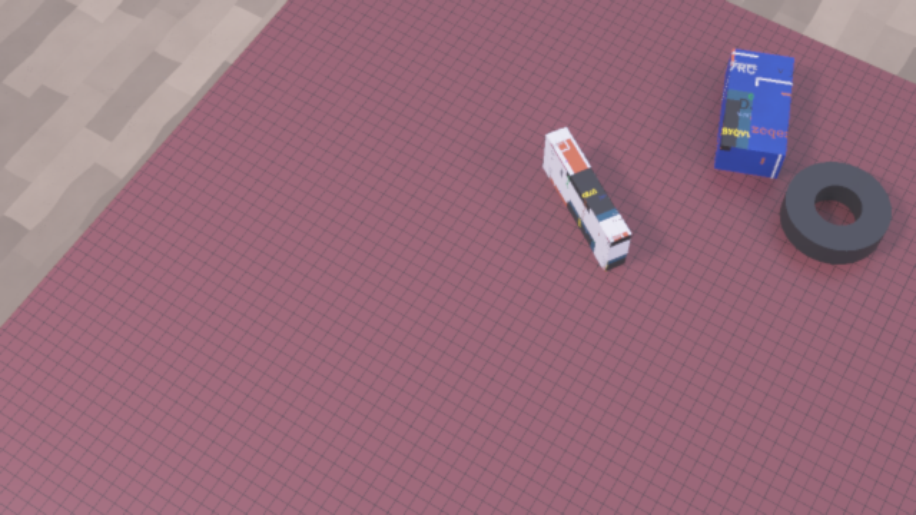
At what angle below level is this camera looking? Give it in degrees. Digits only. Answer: 60
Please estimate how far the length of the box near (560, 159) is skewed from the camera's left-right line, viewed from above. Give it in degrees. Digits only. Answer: 65
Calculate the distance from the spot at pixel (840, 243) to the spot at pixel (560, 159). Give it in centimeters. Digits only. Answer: 19.3
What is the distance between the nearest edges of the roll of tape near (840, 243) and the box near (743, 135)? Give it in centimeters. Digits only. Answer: 1.2
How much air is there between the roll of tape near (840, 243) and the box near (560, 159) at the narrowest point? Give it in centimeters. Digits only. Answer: 11.3
